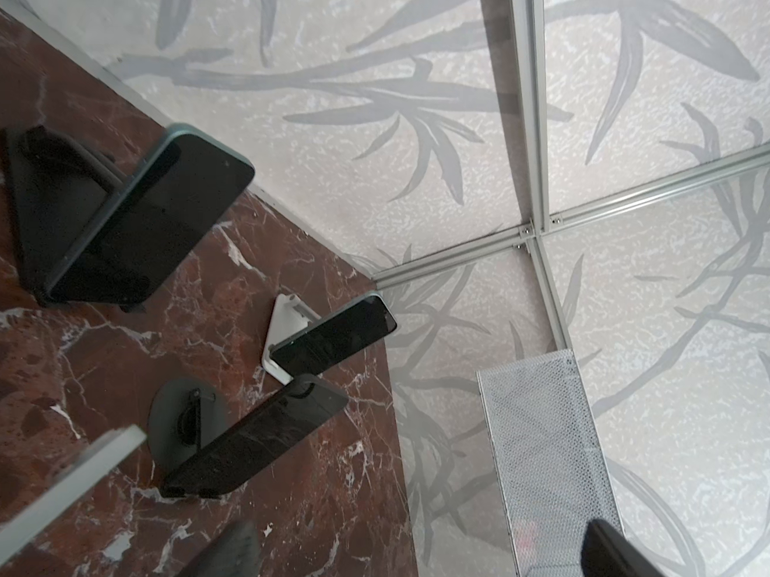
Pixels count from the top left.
Input: Horizontally in the photo, is the path from the black stand at 62,179 to the dark phone at 345,332 to the right or to the left?
[a] right
[b] left
Output: a
Input: What horizontal direction, left or right, takes the back phone at 190,179 to the dark phone at 345,332 in this picture?
[a] right
[b] left
Output: a
Input: Tell me whether the white stand at 295,315 is left or right of the black stand at 62,179 in the image.
[a] left
[b] right
Output: b
